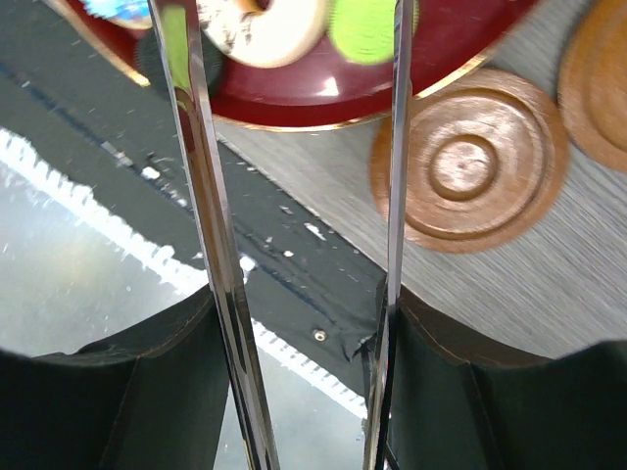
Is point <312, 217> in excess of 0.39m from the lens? No
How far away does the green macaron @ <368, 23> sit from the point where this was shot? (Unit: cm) It's roughly 19.5cm from the lens.
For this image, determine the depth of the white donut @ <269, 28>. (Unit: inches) 7.3in or so.
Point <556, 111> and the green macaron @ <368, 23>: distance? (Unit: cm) Straight line: 10.7cm.
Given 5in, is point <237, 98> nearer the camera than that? No
